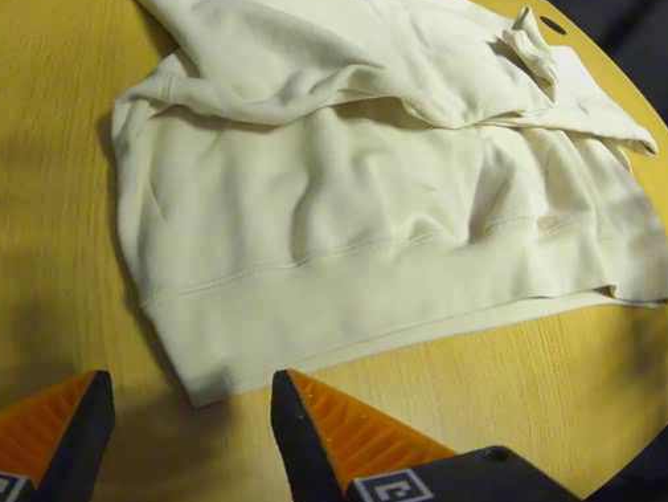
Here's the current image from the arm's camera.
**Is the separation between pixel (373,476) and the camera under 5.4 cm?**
no

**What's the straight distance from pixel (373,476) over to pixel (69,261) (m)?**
approximately 0.174 m

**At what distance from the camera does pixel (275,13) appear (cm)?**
approximately 26.2 cm

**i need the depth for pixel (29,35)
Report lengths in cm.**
approximately 23.2 cm

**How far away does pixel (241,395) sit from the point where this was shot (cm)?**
approximately 17.7 cm

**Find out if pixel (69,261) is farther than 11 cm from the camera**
yes

